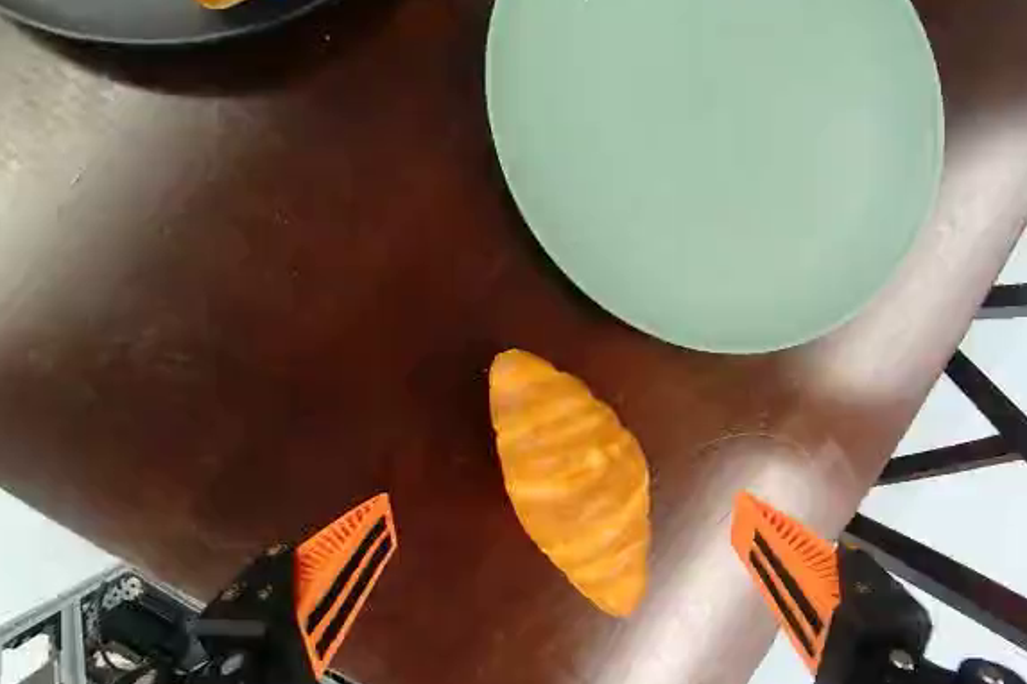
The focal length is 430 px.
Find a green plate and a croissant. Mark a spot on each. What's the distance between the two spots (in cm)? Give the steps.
Green plate: at (717, 120), depth ≈ 22.8 cm
Croissant: at (574, 470), depth ≈ 18.7 cm
Difference in the image plane ≈ 19.7 cm
Depth difference = 22.8 − 18.7 = 4.1 cm
Distance = √(difference in the image plane² + depth difference²) = √(19.7² + 4.1²) = 20.1 cm
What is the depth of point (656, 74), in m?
0.22
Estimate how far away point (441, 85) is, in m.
0.21
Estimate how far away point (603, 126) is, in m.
0.22
